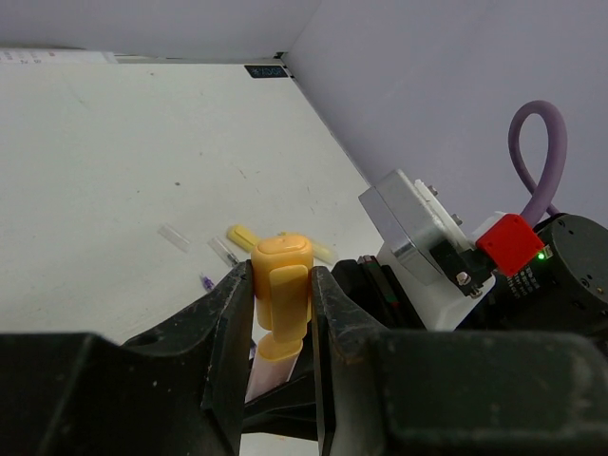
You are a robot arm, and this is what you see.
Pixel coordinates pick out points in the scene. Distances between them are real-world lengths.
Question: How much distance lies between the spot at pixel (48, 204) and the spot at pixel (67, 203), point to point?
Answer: Approximately 1.8 cm.

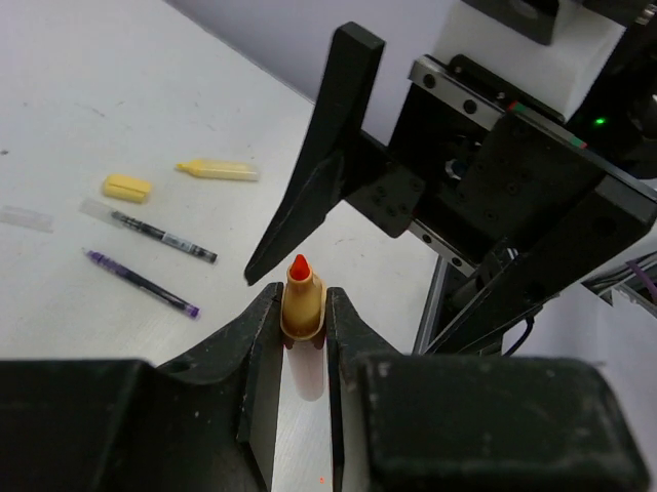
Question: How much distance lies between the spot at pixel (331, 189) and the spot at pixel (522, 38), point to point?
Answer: Approximately 10.2 cm.

